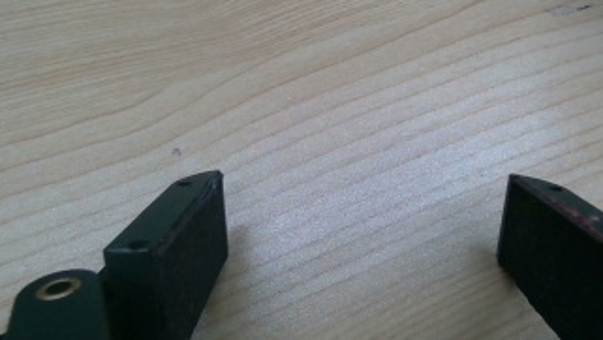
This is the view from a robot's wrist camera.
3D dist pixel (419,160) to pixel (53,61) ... 129 mm
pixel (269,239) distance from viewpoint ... 112 mm
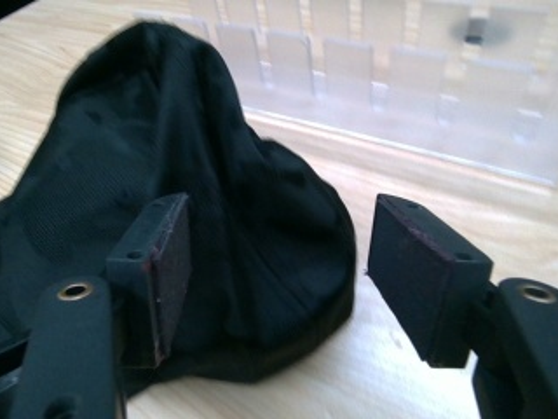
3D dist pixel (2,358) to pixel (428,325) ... 79 mm
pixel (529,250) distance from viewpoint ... 199 mm
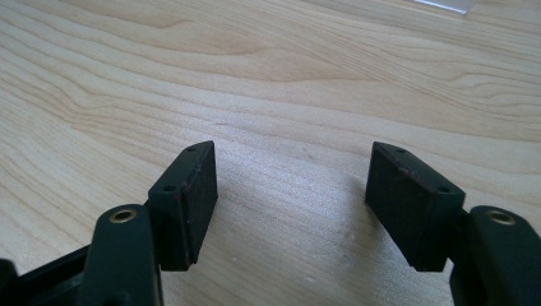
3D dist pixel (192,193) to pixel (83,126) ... 82 mm
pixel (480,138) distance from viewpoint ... 119 mm
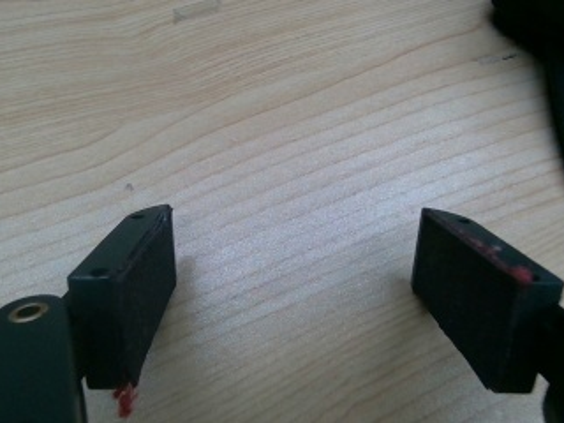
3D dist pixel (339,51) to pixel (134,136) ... 88 mm
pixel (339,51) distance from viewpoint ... 157 mm
